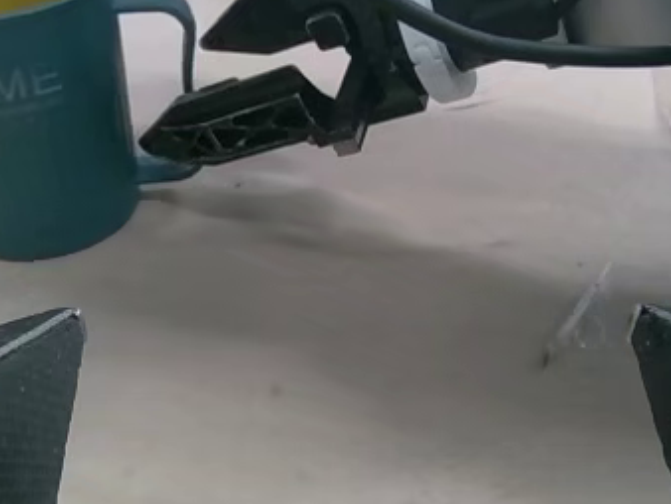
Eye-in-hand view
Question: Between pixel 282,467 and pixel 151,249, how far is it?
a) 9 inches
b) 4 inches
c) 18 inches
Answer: b)

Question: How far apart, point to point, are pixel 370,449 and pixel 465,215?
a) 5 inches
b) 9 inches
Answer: a)

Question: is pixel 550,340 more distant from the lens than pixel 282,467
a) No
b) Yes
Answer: b)

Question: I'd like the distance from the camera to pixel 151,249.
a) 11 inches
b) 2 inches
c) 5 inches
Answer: a)

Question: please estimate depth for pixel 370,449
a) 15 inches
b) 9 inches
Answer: b)

